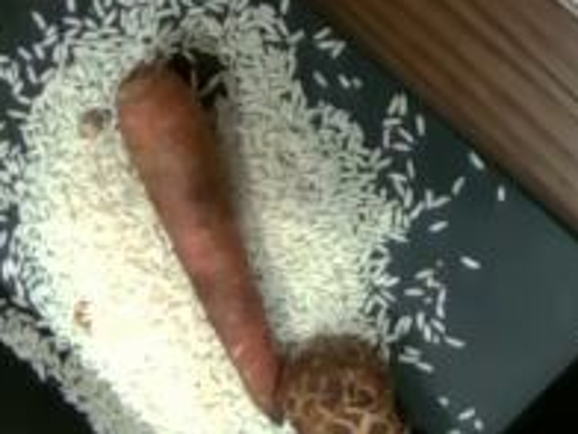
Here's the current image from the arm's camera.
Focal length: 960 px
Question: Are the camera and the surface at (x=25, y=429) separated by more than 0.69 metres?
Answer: Nope.

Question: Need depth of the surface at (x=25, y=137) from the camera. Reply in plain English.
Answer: The camera is separated from the surface at (x=25, y=137) by 0.334 metres.

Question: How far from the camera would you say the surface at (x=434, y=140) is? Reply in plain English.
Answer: The range from the camera to the surface at (x=434, y=140) is 0.305 metres.

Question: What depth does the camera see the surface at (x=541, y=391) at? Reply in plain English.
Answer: Along the camera's viewing axis, the surface at (x=541, y=391) is 0.317 metres out.

